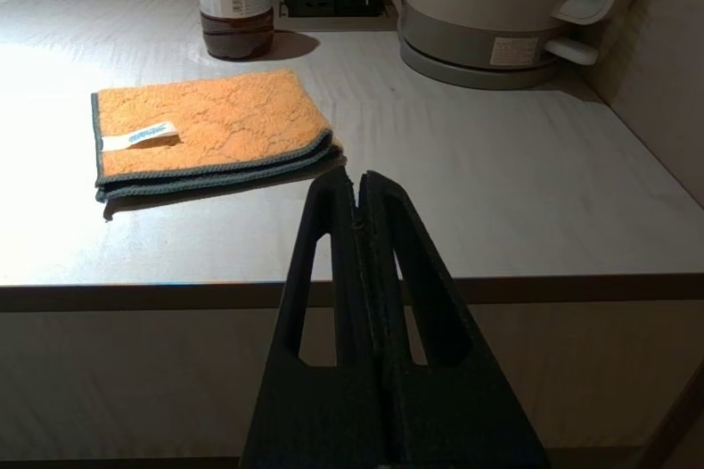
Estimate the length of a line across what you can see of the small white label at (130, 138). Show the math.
True size ~ 4.7 cm
Edges: (103, 146), (175, 127)
Size in the image = sqrt((175 - 103)**2 + (146 - 127)**2) = 74 px
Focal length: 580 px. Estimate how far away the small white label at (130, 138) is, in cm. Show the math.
Distance from the camera = focal length * true size / size in the image = 580 * 4.7 / 74 = 36.8 cm
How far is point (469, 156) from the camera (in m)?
0.385
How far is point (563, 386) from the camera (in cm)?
35.0
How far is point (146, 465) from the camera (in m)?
0.394
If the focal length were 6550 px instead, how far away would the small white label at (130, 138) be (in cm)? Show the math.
Distance from the camera = focal length * true size / size in the image = 6550 * 4.7 / 74 = 416.0 cm
